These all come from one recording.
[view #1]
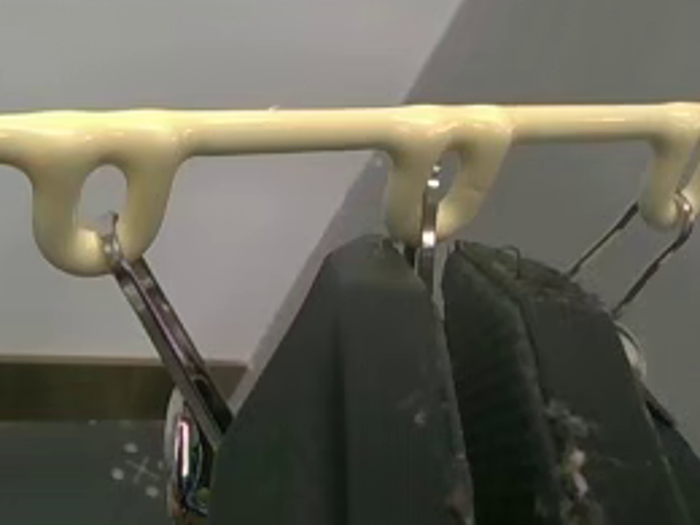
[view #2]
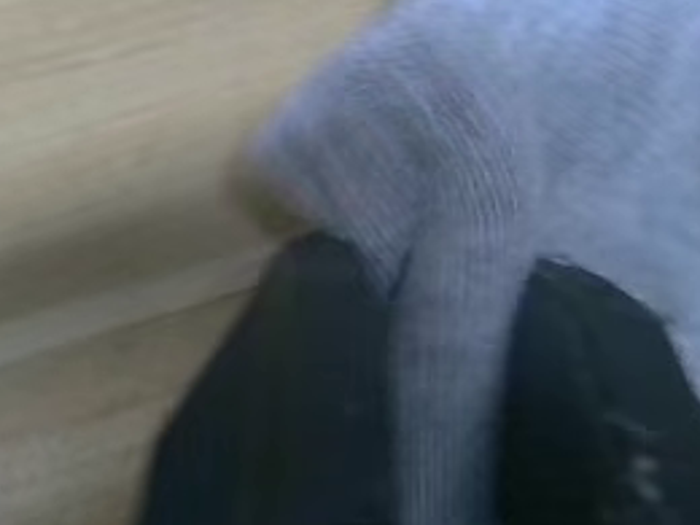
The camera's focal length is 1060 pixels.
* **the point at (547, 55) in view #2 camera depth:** 109mm
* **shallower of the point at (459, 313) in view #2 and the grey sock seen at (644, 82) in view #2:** the point at (459, 313) in view #2
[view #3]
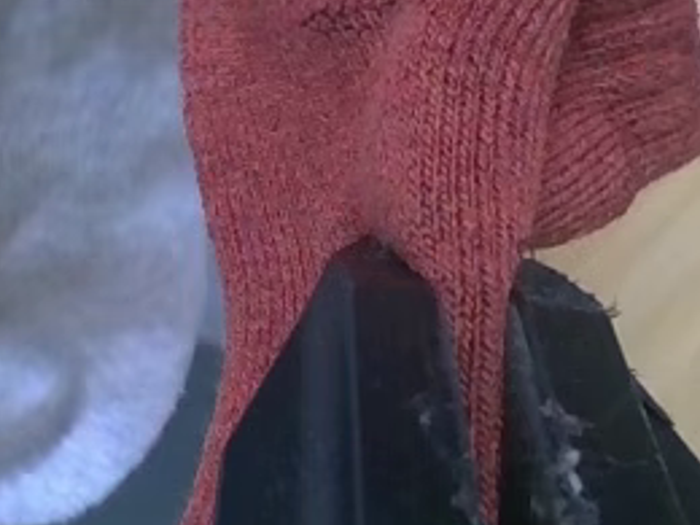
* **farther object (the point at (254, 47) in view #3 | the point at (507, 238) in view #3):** the point at (254, 47) in view #3
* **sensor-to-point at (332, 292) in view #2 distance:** 79mm
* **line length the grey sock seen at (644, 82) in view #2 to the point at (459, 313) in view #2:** 42mm
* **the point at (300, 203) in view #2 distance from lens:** 101mm
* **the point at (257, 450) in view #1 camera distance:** 70mm
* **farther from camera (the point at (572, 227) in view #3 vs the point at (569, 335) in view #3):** the point at (572, 227) in view #3
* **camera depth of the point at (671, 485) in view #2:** 68mm
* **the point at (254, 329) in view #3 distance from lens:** 107mm
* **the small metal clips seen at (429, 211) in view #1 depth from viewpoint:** 109mm
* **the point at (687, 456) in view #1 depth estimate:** 73mm
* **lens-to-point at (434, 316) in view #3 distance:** 74mm
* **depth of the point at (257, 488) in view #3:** 66mm
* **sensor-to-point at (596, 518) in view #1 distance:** 65mm
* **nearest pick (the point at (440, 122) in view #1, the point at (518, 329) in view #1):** the point at (518, 329) in view #1
